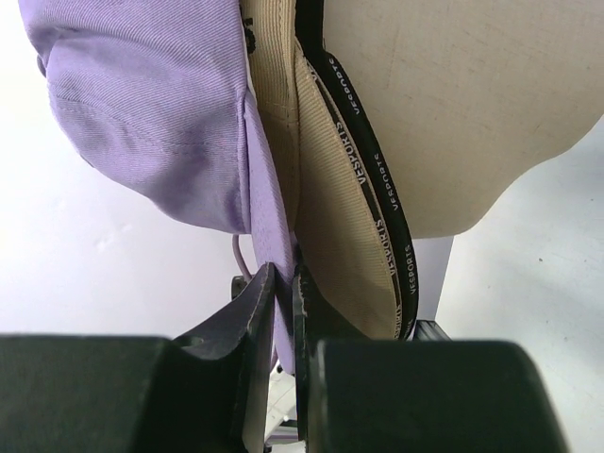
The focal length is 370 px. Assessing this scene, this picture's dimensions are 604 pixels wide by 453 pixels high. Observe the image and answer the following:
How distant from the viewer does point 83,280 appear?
797 millimetres

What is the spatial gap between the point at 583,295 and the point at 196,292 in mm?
681

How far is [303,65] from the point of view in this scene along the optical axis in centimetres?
11.8

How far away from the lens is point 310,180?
0.144 metres

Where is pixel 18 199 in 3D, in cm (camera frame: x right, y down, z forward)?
(-58.6, -6.7, 75.4)

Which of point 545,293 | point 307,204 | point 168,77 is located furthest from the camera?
point 545,293

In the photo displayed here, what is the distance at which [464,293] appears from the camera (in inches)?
26.48

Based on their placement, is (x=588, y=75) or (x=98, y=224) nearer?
(x=588, y=75)

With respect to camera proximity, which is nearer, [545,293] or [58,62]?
[58,62]

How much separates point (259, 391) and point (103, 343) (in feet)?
0.247

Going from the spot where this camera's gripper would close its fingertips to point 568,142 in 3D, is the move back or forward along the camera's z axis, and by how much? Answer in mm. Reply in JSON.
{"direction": "forward", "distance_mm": 26}

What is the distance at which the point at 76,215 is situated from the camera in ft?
2.510

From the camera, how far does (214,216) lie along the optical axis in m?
0.167

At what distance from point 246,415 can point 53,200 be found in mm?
851

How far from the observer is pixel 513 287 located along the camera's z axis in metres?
0.536

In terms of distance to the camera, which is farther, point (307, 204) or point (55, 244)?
point (55, 244)

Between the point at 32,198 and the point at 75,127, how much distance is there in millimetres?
757

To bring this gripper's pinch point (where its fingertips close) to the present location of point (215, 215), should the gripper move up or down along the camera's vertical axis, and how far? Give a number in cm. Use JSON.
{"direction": "up", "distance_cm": 2.4}

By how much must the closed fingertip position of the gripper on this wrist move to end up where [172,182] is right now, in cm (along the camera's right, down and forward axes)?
(-4.7, -3.7, 0.3)

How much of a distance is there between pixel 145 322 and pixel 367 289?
2.587 ft

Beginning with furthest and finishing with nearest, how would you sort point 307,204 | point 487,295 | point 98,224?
point 98,224 > point 487,295 > point 307,204

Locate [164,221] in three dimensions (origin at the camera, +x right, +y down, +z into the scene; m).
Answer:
(-0.288, -0.023, 0.774)

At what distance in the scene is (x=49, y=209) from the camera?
76.1 cm

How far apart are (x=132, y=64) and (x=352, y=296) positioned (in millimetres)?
124

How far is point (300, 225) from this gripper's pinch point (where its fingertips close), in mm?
24

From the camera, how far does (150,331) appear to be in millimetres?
827

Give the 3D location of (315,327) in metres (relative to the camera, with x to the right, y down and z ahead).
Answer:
(0.003, 0.022, 0.084)
